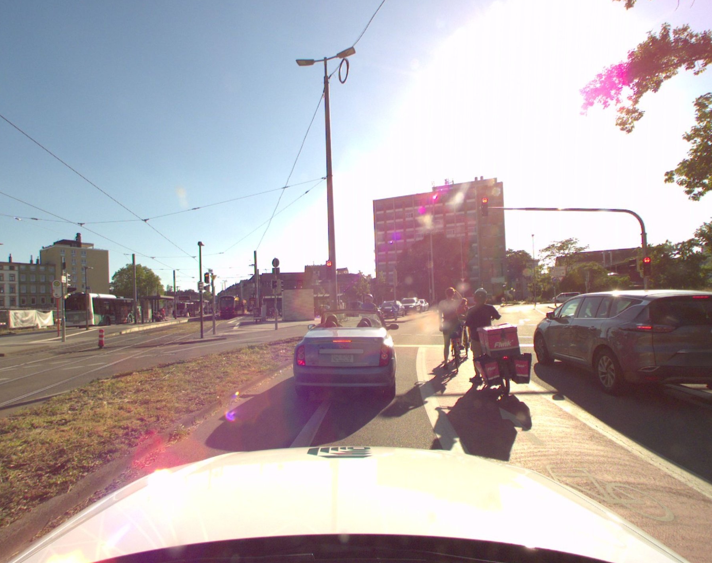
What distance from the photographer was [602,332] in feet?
21.3

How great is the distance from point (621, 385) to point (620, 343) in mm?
624

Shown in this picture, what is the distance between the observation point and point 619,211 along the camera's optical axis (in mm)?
17642

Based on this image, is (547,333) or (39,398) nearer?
(39,398)

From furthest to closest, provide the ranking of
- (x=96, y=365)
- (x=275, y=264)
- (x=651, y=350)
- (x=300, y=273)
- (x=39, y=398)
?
(x=300, y=273) → (x=275, y=264) → (x=96, y=365) → (x=39, y=398) → (x=651, y=350)

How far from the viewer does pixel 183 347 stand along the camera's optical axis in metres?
14.9

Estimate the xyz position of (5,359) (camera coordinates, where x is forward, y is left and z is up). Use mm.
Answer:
(12984, 12646, -2769)

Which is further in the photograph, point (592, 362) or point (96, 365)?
point (96, 365)

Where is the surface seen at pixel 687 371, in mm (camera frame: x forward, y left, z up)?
(5491, -4487, -1221)

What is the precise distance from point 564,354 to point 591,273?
8635 cm

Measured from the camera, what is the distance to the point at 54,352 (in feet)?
49.3

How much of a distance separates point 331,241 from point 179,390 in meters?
11.2

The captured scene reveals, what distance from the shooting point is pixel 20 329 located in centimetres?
3399

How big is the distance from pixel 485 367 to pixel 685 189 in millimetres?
10753

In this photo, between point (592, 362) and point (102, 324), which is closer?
point (592, 362)

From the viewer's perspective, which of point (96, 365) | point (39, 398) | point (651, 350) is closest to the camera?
point (651, 350)

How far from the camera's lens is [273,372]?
8.04m

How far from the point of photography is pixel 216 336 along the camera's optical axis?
1986 centimetres

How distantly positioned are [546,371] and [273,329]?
18.4 m

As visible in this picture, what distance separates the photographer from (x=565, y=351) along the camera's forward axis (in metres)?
7.94

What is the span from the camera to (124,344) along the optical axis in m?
17.6

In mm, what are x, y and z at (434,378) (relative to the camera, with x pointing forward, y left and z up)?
(7660, -1509, -1914)

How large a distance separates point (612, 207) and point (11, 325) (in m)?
44.2
